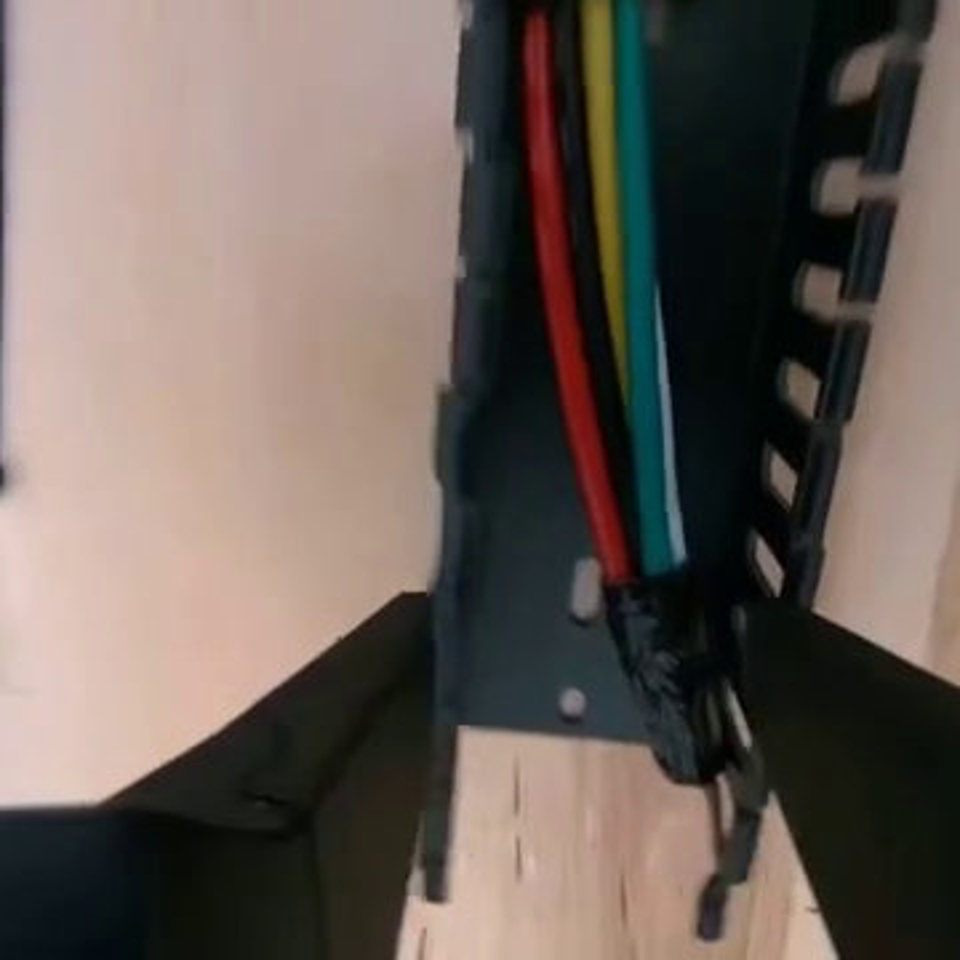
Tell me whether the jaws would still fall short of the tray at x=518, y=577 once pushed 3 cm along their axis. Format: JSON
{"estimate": true}
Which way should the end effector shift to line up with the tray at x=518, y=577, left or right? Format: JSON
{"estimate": "left"}
